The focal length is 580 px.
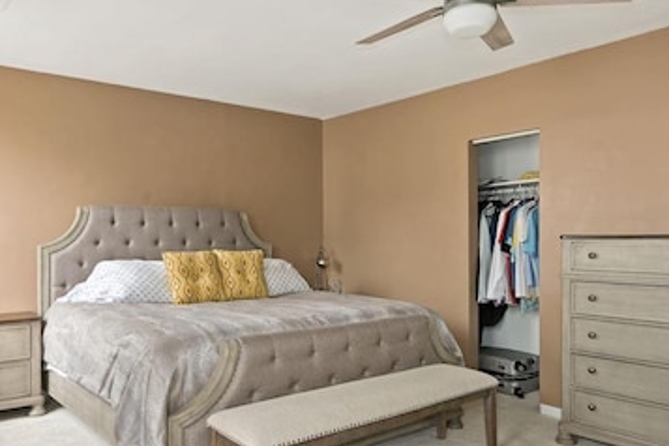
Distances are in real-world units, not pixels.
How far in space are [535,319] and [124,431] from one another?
12.5 ft

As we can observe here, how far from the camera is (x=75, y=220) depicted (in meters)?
4.48

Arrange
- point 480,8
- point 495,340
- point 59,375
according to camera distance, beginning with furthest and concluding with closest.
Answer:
point 495,340 → point 59,375 → point 480,8

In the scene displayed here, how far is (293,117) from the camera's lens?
587cm

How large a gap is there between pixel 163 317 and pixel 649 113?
10.5 feet

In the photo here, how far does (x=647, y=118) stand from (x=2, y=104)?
4.40m

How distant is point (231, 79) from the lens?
4617 mm

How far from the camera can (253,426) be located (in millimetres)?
2372

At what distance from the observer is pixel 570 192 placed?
159 inches

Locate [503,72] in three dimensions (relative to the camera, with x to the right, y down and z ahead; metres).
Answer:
(1.28, -1.15, 4.47)

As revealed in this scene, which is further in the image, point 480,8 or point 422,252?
point 422,252

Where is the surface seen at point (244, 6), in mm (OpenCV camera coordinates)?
(-501, -1192, 3182)

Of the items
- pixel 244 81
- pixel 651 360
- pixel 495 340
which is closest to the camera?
pixel 651 360

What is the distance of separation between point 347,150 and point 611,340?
3210 mm

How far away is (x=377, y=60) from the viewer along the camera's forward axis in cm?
418

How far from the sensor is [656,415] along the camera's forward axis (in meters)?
3.14

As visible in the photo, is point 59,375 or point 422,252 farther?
point 422,252

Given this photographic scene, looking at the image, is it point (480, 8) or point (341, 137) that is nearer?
point (480, 8)

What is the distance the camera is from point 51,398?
4.14 metres

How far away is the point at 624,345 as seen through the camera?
10.7 feet

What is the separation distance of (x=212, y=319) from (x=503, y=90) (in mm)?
2802

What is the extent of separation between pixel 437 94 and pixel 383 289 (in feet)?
6.03

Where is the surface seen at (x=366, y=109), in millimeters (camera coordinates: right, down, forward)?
(299, -1100, 5639)
